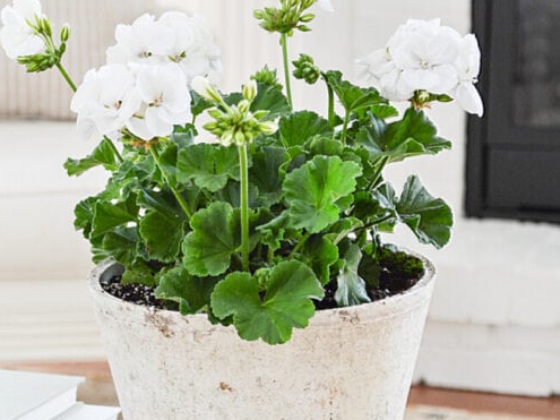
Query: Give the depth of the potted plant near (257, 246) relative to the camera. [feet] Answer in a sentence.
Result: The z-distance from the camera to the potted plant near (257, 246) is 5.0 ft.
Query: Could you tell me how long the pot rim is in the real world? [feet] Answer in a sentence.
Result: The estimated length of the pot rim is 0.7 ft.
